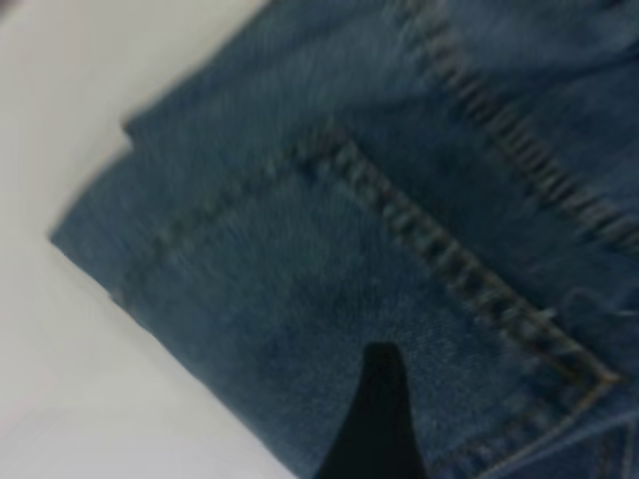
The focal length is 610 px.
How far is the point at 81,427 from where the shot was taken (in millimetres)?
227

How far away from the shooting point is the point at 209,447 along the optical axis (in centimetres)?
22.2

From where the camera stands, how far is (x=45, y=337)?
9.09 inches

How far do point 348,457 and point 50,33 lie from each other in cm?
22.3

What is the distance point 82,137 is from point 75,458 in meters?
0.12

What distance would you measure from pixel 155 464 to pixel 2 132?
14.0 centimetres

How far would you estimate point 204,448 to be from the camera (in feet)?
0.73

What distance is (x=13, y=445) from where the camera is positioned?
228mm

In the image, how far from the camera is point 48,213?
0.771ft

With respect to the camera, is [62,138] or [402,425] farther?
[62,138]

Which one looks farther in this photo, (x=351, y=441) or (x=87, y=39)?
(x=87, y=39)

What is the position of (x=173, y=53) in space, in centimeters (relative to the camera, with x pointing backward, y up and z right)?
(-23.6, 7.4, -5.9)

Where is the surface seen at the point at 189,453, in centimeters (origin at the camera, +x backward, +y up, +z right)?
(-22.3, -7.5, -5.0)

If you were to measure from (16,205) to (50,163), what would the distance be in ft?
0.07

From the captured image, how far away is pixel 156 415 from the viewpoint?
225mm

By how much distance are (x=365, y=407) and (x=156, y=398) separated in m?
0.15

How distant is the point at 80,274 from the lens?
0.23 metres

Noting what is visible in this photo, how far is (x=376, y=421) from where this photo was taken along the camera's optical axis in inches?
3.72

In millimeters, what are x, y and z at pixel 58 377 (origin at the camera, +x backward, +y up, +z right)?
(-229, -49, -99)

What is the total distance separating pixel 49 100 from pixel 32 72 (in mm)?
14

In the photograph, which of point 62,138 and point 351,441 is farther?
point 62,138
